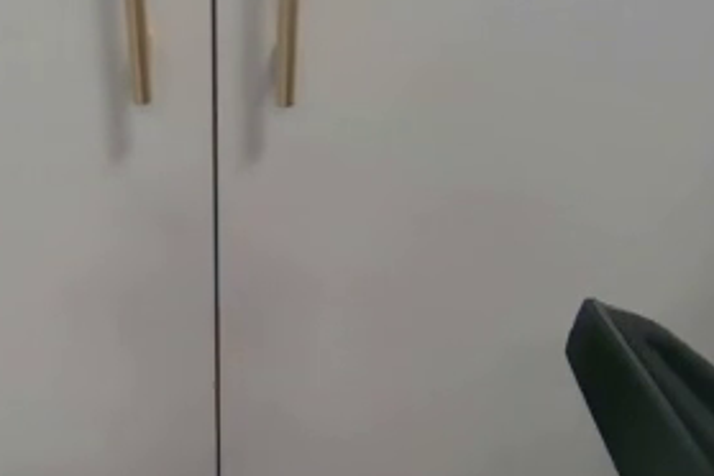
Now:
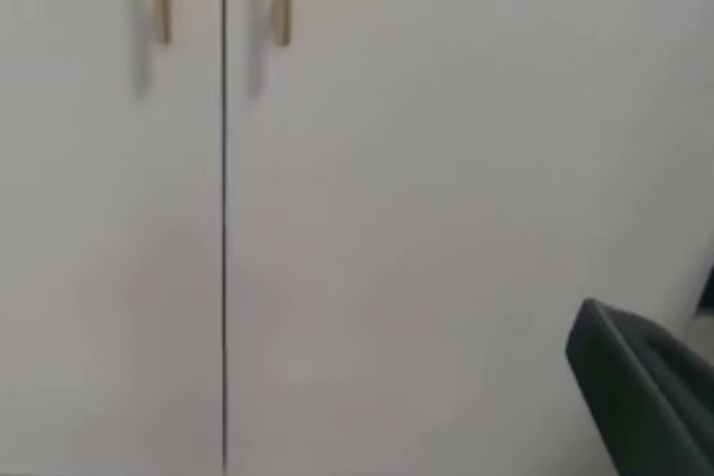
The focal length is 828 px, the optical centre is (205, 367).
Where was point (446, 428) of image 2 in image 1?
out of view
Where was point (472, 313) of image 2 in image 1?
[502, 396]
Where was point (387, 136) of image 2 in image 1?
[409, 204]
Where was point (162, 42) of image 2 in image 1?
[141, 101]
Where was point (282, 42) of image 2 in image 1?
[285, 102]
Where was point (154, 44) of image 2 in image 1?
[132, 105]
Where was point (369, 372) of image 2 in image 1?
[383, 458]
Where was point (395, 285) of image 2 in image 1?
[414, 367]
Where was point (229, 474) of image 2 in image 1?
out of view
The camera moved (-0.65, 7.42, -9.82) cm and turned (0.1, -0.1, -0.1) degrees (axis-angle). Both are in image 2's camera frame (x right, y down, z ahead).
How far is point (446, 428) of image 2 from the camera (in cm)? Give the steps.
Same point in image 1: out of view, so can't triangulate
Depth by eye ~ 84.7 cm
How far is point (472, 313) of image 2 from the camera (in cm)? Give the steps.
Same point in image 1: (502, 396)
Lens distortion: small
With the camera's turn undone = (502, 396) rotated by (-0.1, 0.1, 0.1) degrees = (504, 398)
Parallax in y = 398 - 313 = 85 px
Pixels from centre = 398 - 367 = 31 px
Depth = (focal length * move down - pixels from centre * move ahead) / parallax = (828 * 7.42 - 31 * (-9.82)) / 85 = (6143.76 - (-304.42)) / 85 = 6448.18 / 85 = 75.9 cm
